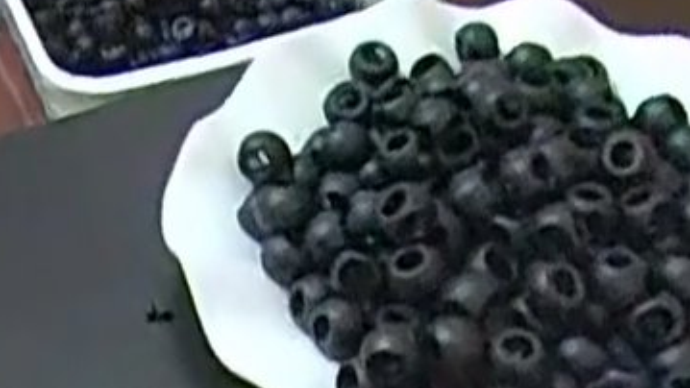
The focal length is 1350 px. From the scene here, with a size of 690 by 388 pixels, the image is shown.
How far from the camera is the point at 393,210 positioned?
1.154 feet

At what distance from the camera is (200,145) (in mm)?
386

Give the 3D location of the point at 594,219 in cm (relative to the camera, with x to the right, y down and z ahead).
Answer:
(6.5, 0.7, 35.4)

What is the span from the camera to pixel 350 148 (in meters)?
0.380

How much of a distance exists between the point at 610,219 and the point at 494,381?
2.26 inches

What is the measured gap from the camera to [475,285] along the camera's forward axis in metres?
0.338

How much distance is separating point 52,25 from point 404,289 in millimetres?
402

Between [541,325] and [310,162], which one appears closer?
[541,325]

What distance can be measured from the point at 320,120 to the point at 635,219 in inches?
3.87

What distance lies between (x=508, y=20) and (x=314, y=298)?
0.414 ft

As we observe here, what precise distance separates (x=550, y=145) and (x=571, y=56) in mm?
63

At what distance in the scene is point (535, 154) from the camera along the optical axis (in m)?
0.361

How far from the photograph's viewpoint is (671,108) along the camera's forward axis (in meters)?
0.389

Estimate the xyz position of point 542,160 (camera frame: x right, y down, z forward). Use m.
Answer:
(0.052, -0.009, 0.361)

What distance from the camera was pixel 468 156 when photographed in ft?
1.199

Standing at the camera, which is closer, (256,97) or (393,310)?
(393,310)

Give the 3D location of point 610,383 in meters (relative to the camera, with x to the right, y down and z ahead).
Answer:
(0.065, 0.046, 0.337)

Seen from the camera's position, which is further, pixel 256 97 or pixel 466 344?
pixel 256 97

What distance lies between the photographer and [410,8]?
0.427 metres

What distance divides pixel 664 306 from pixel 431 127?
0.078 m

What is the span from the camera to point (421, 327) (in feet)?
1.092
